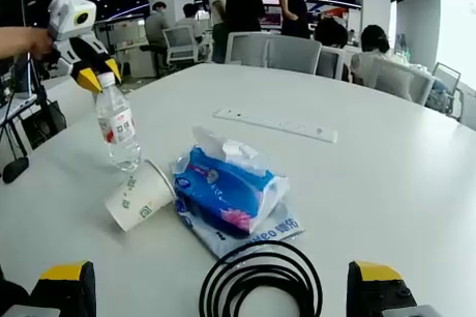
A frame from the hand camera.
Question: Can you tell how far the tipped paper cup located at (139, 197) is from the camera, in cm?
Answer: 25.8 centimetres

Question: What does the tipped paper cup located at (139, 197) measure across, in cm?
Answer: 5.4 centimetres

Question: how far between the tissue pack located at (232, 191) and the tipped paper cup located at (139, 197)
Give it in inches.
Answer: 4.5 inches

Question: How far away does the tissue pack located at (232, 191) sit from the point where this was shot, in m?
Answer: 0.261 metres

